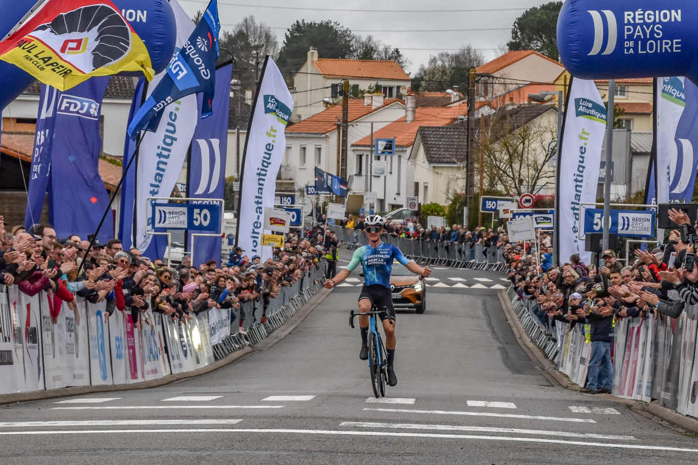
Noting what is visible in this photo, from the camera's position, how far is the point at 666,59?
17442mm

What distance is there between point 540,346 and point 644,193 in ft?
124

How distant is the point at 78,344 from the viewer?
66.6ft

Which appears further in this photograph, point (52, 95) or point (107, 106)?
point (107, 106)

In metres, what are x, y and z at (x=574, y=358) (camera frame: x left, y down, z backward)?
(-4.38, 2.45, -27.10)

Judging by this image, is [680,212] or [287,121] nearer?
[680,212]

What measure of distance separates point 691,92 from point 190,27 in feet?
33.4

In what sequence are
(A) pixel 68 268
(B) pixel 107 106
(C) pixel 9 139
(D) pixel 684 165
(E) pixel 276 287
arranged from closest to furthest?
1. (A) pixel 68 268
2. (D) pixel 684 165
3. (E) pixel 276 287
4. (C) pixel 9 139
5. (B) pixel 107 106

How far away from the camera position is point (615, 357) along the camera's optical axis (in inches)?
906

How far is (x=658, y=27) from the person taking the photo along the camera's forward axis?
17254mm

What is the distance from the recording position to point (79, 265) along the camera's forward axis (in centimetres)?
2008

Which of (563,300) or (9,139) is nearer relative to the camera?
(563,300)

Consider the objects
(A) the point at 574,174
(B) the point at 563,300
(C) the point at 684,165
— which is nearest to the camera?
(C) the point at 684,165

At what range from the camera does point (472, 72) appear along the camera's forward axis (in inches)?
2583

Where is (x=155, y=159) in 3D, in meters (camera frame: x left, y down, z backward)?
(3.85, -1.45, -27.88)

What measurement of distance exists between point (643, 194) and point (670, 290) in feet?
190

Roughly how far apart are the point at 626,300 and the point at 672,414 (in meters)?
5.01

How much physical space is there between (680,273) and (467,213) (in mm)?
59913

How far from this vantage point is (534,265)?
4209 centimetres

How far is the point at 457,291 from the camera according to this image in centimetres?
5687

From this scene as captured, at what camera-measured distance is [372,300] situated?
53.6 feet

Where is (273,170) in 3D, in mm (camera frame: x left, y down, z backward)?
(1953, -1595, -36116)

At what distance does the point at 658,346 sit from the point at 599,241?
12436 millimetres
